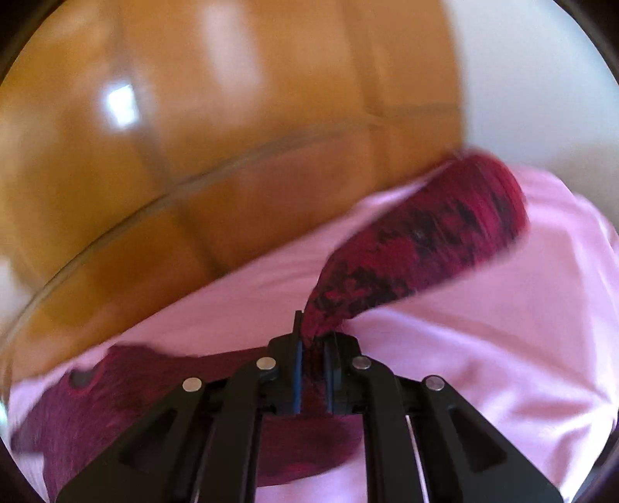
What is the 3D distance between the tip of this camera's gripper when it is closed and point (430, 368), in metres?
0.123

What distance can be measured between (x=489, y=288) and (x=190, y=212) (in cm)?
42.1

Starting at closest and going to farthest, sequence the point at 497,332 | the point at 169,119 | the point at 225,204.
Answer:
the point at 497,332
the point at 169,119
the point at 225,204

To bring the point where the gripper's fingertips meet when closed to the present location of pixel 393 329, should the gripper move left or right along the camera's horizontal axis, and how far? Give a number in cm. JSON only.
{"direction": "right", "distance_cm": 7.9}

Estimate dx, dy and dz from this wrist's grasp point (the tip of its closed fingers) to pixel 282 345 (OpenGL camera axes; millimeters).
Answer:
(-12, 2, 38)

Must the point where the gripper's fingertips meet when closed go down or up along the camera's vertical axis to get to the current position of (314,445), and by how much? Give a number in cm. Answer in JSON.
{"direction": "down", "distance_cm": 11.0}

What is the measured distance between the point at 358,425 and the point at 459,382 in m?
0.091

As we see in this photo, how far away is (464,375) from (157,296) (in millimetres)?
477

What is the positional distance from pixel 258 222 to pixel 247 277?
0.102 m

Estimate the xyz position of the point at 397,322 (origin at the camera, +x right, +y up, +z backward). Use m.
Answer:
(0.085, -0.061, -0.216)

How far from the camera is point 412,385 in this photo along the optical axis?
6.9 cm

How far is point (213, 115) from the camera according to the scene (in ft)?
0.910

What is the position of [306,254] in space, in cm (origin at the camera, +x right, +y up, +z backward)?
(-0.5, 0.7, -37.2)

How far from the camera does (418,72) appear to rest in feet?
1.174

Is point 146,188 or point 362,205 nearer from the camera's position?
point 146,188

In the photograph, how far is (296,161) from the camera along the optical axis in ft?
1.233

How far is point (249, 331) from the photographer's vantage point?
0.886 ft

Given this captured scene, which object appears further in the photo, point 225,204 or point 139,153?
point 225,204

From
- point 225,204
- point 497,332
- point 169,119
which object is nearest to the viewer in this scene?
point 497,332

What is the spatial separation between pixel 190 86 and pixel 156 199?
17.7 centimetres

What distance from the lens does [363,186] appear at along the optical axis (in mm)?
464

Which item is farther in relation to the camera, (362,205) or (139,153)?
(362,205)

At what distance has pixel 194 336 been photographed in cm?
28.4

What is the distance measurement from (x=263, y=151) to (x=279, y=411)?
14.08 inches

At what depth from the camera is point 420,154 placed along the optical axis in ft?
1.576

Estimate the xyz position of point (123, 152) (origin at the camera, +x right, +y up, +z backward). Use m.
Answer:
(-0.268, 0.153, -0.237)

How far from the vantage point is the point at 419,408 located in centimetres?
6.0
